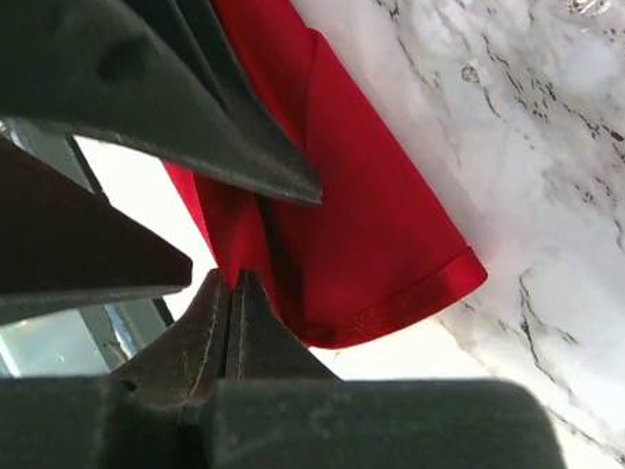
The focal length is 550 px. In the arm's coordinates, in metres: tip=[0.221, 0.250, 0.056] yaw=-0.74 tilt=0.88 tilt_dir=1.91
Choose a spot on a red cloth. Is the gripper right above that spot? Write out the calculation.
Red cloth: pixel (358, 266)
Going straight down, the gripper lands at: (289, 253)
Error right in the image: about 0.021 m
Error up in the image: about 0.003 m
Image right, in the arm's axes = (cos(yaw), sin(yaw)) = (cos(-0.74), sin(-0.74)) = (0.738, -0.674)
Image up, in the arm's axes = (-sin(yaw), cos(yaw)) = (0.674, 0.738)
Move = error right * image right + error up * image up = 0.021 * (0.738, -0.674) + 0.003 * (0.674, 0.738) = (0.018, -0.012) m
Goal = tip + move = (0.221, 0.250) + (0.018, -0.012) = (0.239, 0.238) m
Distance to move = sqrt(0.018^2 + (-0.012)^2) = 0.022 m
Lined up (within 0.02 m)? 0.022 >= 0.02, so no
